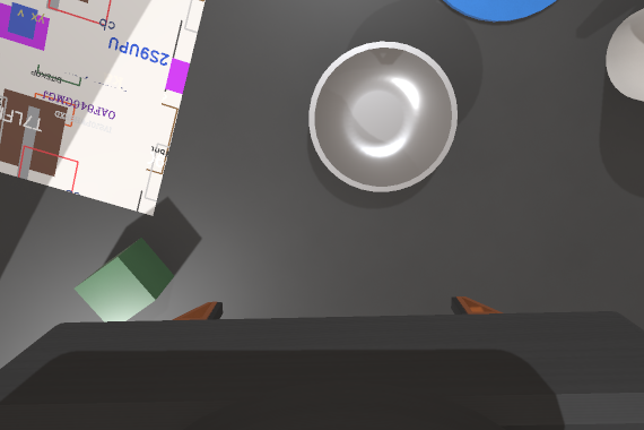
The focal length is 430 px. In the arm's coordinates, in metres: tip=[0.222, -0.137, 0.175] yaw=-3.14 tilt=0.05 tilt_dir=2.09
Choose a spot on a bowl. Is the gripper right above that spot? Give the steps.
Bowl: at (383, 117)
Going straight down, the gripper lands at: (330, 215)
Error right in the picture ~ 0.032 m
Error up in the picture ~ 0.060 m
Picture right, in the arm's axes = (cos(yaw), sin(yaw)) = (cos(-3.14), sin(-3.14)) = (-1.000, -0.002)
Picture up, in the arm's axes = (-sin(yaw), cos(yaw)) = (0.002, -1.000)
Move = error right * picture right + error up * picture up = 0.032 * (-1.000, -0.002) + 0.060 * (0.002, -1.000) = (-0.032, -0.060) m
New position = tip + move = (0.222, -0.137) + (-0.032, -0.060) = (0.190, -0.197) m
Length of the move = sqrt((-0.032)**2 + (-0.060)**2) = 0.068 m
Lined up (within 0.02 m)? 0.068 >= 0.02, so no
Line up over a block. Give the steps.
Block: at (125, 283)
Going straight down, the gripper lands at: (330, 215)
Error right in the picture ~ -0.113 m
Error up in the picture ~ -0.026 m
Picture right, in the arm's axes = (cos(yaw), sin(yaw)) = (cos(-3.14), sin(-3.14)) = (-1.000, -0.002)
Picture up, in the arm's axes = (-sin(yaw), cos(yaw)) = (0.002, -1.000)
Move = error right * picture right + error up * picture up = -0.113 * (-1.000, -0.002) + (-0.026) * (0.002, -1.000) = (0.113, 0.026) m
New position = tip + move = (0.222, -0.137) + (0.113, 0.026) = (0.335, -0.111) m
Length of the move = sqrt(0.113**2 + 0.026**2) = 0.116 m
Lined up already (within 0.02 m)? 0.116 >= 0.02, so no
